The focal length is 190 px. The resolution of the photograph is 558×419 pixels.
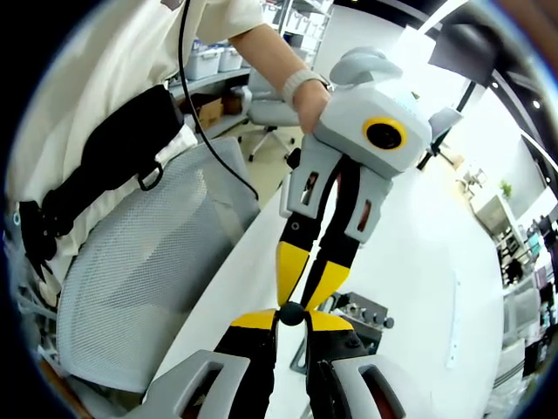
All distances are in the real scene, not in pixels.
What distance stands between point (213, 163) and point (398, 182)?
55.8 centimetres

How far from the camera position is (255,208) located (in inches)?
14.13

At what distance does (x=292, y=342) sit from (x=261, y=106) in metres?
1.62

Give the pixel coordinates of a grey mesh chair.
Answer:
[132, 271]

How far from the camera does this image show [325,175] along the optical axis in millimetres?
129

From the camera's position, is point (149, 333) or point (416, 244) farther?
point (416, 244)

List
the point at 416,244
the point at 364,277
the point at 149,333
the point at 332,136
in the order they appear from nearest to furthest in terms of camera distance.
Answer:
the point at 332,136 < the point at 149,333 < the point at 364,277 < the point at 416,244

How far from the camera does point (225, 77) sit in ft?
3.52

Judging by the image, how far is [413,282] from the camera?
0.33m

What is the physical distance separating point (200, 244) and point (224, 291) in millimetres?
85

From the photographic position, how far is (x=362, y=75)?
3.24 inches

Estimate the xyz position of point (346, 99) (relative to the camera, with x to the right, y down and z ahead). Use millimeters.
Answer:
(34, -69, 85)

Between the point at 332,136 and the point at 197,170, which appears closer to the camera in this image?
the point at 332,136

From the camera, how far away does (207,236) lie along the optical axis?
0.956 feet

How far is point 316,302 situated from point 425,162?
3.390ft

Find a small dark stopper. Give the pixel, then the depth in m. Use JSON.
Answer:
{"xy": [291, 312], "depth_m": 0.116}

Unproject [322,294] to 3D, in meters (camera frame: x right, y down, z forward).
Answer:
(0.026, 0.054, 0.127)

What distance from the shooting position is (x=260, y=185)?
55.73 inches

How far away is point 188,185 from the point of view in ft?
0.78
